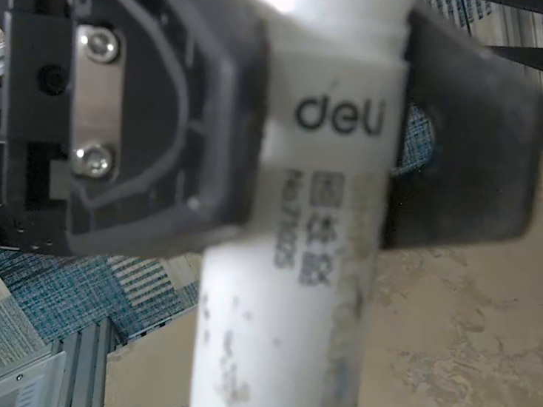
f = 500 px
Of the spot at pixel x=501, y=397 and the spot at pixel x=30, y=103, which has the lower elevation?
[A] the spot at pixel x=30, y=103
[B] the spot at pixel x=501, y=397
B
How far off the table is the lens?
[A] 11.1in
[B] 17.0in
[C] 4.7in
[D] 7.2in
B
